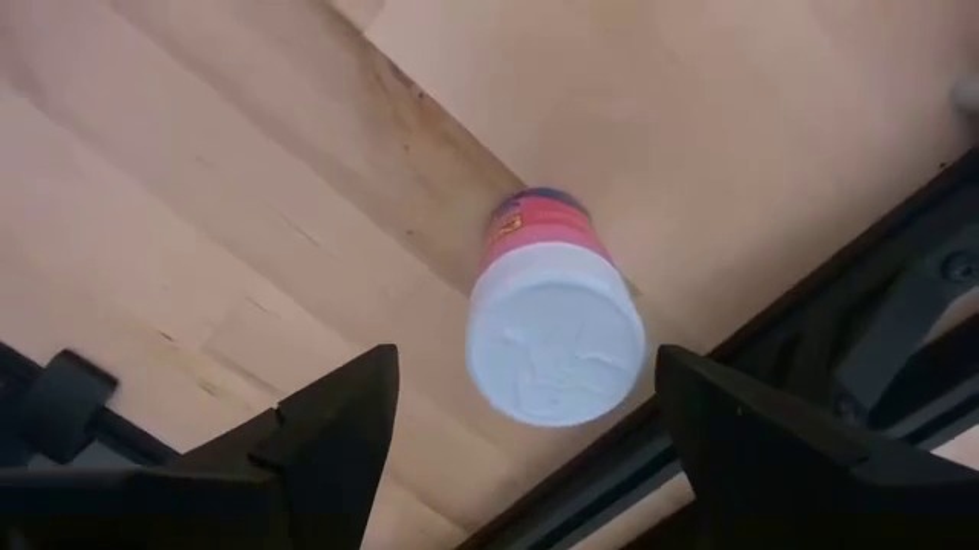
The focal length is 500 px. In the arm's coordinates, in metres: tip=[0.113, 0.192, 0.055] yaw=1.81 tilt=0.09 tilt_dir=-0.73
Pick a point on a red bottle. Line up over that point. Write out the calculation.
Red bottle: pixel (549, 312)
Where the gripper would land: (532, 362)
Offset right in the image ≈ 0.003 m
Offset up in the image ≈ 0.015 m
Image right, in the arm's axes = (cos(yaw), sin(yaw)) = (cos(1.81), sin(1.81)) = (-0.237, 0.972)
Image up, in the arm's axes = (-sin(yaw), cos(yaw)) = (-0.972, -0.237)
Move = offset right × image right + offset up × image up = 0.003 × (-0.237, 0.972) + 0.015 × (-0.972, -0.237) = (-0.015, -0.001) m
Target = tip + move = (0.113, 0.192) + (-0.015, -0.001) = (0.098, 0.191) m
Length of the move = √((-0.015)² + (-0.001)²) = 0.015 m
Lined up before the move (within 0.02 m)? 0.015 < 0.02, so yes
